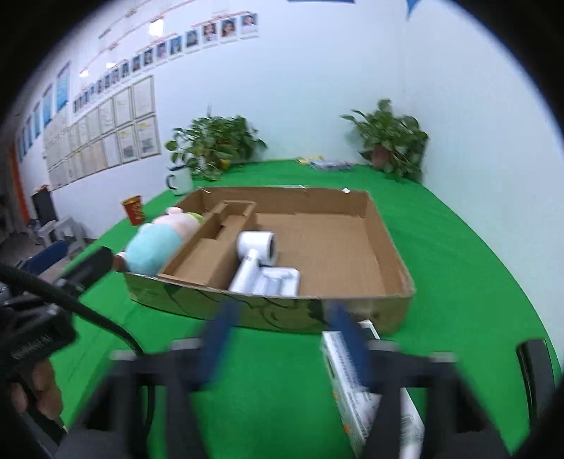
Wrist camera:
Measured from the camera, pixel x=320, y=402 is 0.182 metres away.
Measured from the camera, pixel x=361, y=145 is 1.103 metres away.
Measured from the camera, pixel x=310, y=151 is 1.179 metres away.
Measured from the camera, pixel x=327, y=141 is 1.130 metres away.
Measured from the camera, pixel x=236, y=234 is 0.348 metres away.
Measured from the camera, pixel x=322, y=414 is 0.170 metres away.
